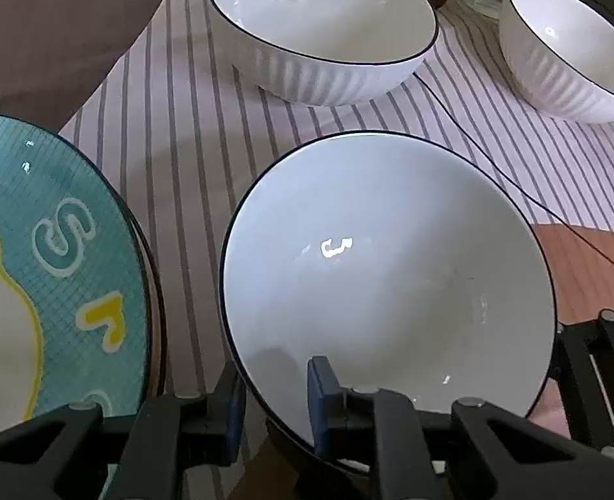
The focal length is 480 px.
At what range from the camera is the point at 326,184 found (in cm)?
17.4

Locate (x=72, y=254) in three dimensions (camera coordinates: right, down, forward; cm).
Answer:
(-8.8, 0.1, 16.8)

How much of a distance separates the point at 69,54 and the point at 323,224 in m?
0.203

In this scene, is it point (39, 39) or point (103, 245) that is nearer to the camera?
point (103, 245)

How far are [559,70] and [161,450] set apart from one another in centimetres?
28.2

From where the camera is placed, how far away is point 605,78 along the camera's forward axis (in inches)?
11.63

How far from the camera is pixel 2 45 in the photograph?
0.253 meters

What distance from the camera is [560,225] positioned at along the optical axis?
258mm

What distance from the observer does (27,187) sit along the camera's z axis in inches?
6.83

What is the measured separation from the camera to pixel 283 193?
16.5cm

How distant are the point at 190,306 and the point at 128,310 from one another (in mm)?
48

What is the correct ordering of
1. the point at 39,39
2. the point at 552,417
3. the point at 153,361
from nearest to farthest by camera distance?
the point at 153,361 < the point at 552,417 < the point at 39,39

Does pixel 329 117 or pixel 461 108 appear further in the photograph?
pixel 461 108

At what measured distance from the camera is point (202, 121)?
24.4 cm

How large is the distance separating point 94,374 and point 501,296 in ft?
0.504

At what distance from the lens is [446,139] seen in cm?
27.0

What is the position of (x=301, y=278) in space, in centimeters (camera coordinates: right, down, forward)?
(-0.2, 1.0, 17.7)

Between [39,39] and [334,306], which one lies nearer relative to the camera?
[334,306]

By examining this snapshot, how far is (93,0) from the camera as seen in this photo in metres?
0.284

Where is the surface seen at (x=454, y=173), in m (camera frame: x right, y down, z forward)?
(0.056, -0.029, 0.176)

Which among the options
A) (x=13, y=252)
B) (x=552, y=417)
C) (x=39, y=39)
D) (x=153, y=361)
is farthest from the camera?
(x=39, y=39)

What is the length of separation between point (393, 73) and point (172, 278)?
13.6 centimetres

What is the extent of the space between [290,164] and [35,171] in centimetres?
10.4
